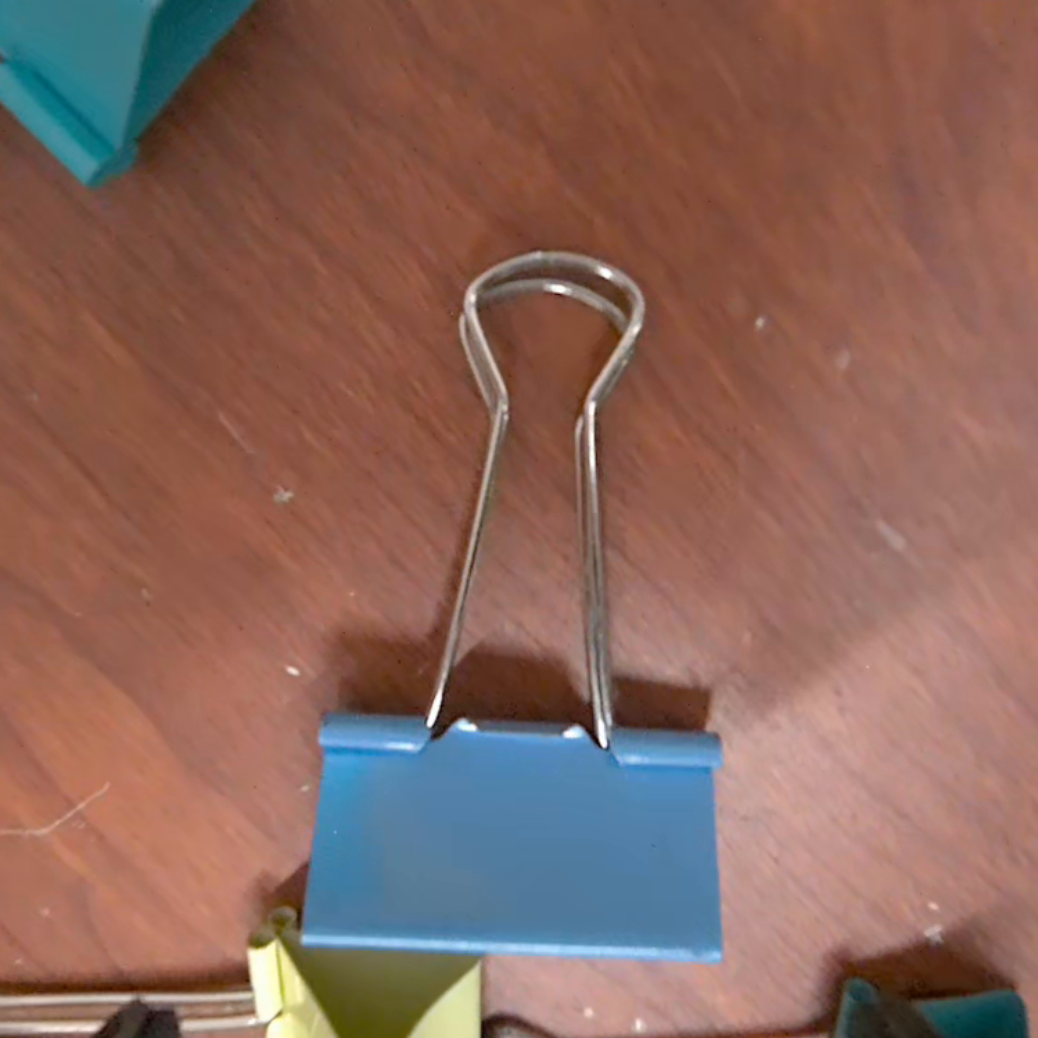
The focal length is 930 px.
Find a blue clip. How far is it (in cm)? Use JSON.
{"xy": [492, 837], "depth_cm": 11.6}
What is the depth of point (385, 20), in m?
0.099
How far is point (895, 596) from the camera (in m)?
0.117
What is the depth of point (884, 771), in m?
0.126
